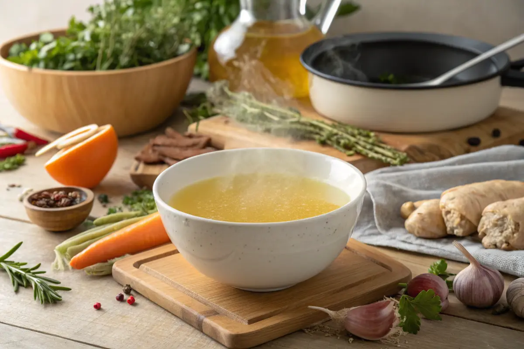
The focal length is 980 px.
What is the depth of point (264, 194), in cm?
68.2
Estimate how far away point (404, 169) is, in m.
0.824
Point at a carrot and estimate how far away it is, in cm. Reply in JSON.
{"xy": [123, 242], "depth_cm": 72.2}
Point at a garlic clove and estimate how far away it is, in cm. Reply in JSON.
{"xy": [367, 319], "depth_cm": 62.1}
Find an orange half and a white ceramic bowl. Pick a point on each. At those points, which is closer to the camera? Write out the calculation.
Orange half: pixel (85, 159), depth: about 82.8 cm
White ceramic bowl: pixel (260, 241), depth: about 61.1 cm
Compare the depths: 61.1 < 82.8
Answer: white ceramic bowl
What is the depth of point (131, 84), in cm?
93.7
